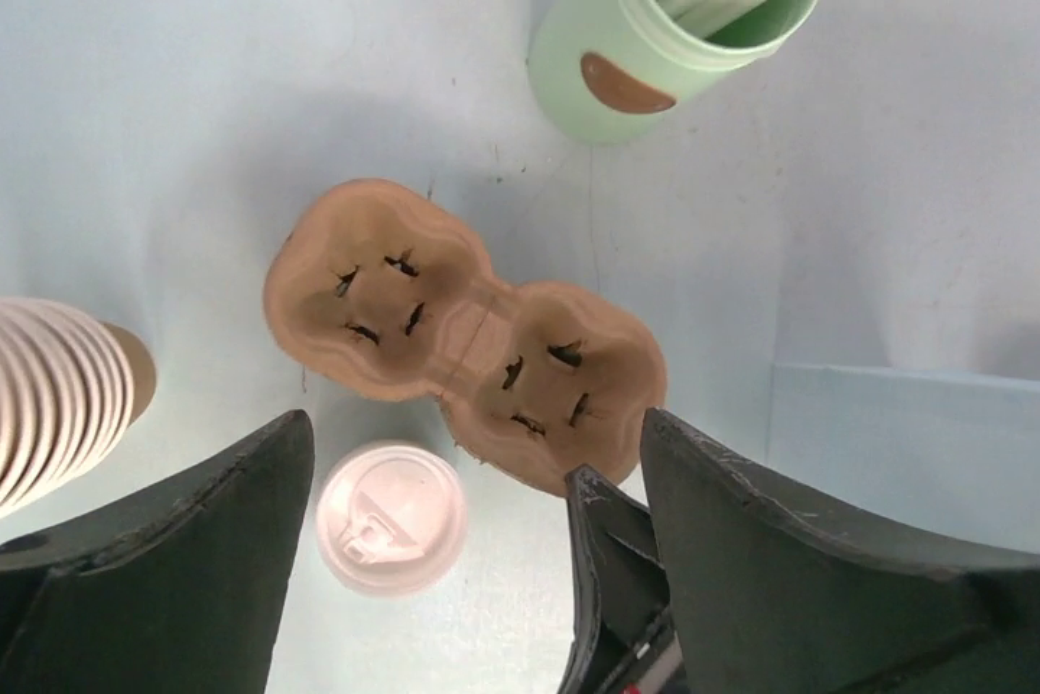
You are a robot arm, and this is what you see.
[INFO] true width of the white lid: 9.1 cm.
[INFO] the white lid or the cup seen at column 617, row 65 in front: The cup.
